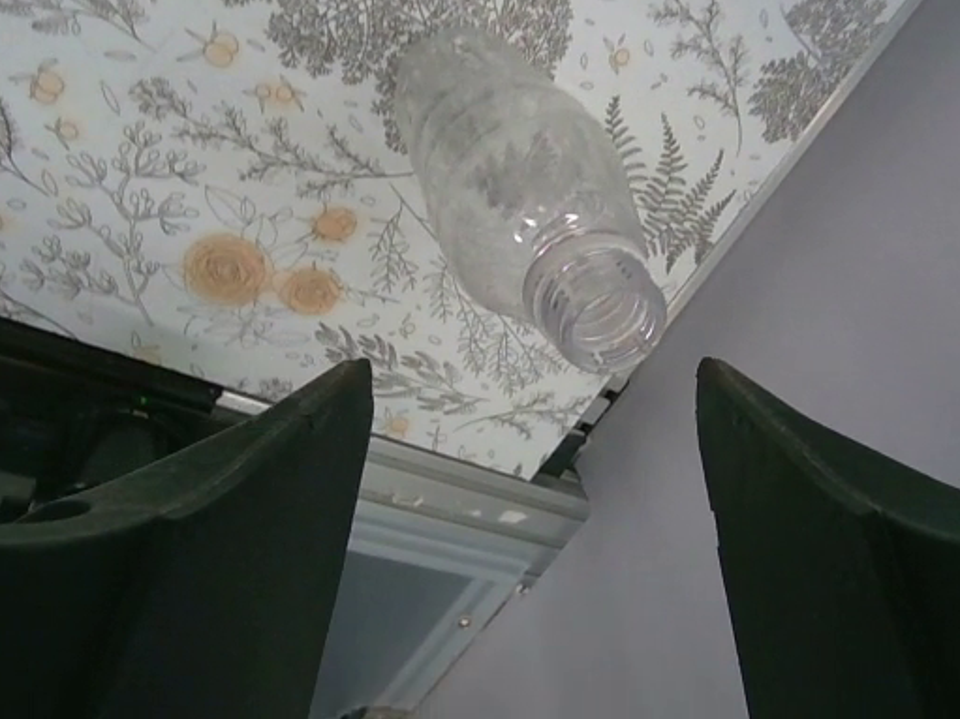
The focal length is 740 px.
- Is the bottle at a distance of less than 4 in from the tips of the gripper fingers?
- Yes
